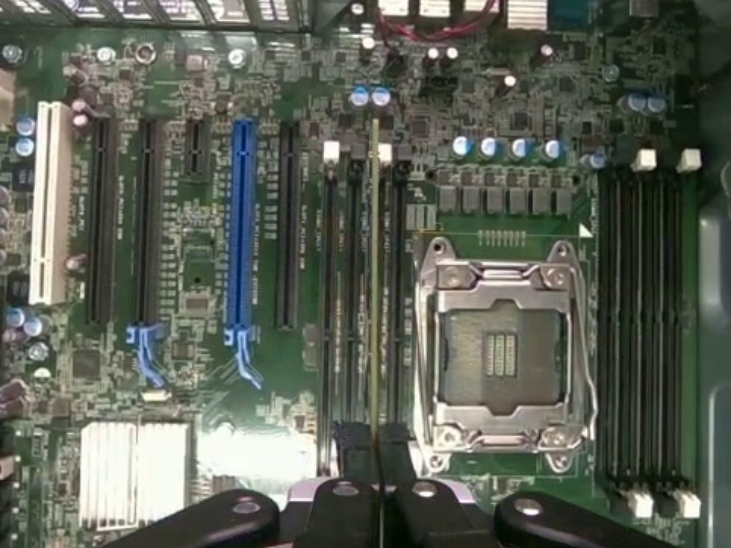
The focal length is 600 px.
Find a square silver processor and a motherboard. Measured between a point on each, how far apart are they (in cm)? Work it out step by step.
Square silver processor: pixel (130, 462), depth ≈ 25.2 cm
Motherboard: pixel (262, 242), depth ≈ 26.4 cm
Offset across the image ≈ 10.8 cm
Depth offset = 26.4 - 25.2 = 1.2 cm
Straight-line distance = √(offset across the image² + depth offset²) = √(10.8² + 1.2²) = 10.9 cm
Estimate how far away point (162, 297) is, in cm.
26.3
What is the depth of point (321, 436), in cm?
26.0
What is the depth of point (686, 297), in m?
0.27
